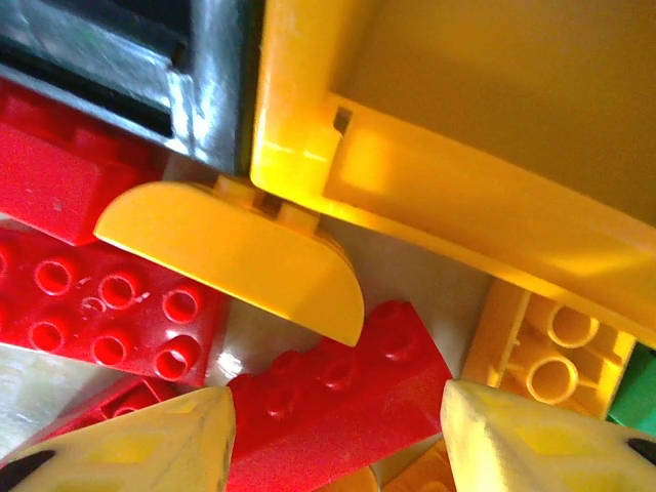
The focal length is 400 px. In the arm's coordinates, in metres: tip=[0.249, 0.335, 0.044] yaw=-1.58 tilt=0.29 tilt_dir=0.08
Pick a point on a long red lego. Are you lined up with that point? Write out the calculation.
Long red lego: pixel (94, 302)
Where the gripper would land: (338, 403)
Error right in the image ~ -0.061 m
Error up in the image ~ 0.022 m
Image right, in the arm's axes = (cos(yaw), sin(yaw)) = (cos(-1.58), sin(-1.58)) = (-0.009, -1.000)
Image up, in the arm's axes = (-sin(yaw), cos(yaw)) = (1.000, -0.009)
Move = error right * image right + error up * image up = -0.061 * (-0.009, -1.000) + 0.022 * (1.000, -0.009) = (0.023, 0.061) m
New position = tip + move = (0.249, 0.335) + (0.023, 0.061) = (0.272, 0.396) m
Length of the move = sqrt(0.023**2 + 0.061**2) = 0.065 m
Lined up (within 0.02 m)? 0.065 >= 0.02, so no
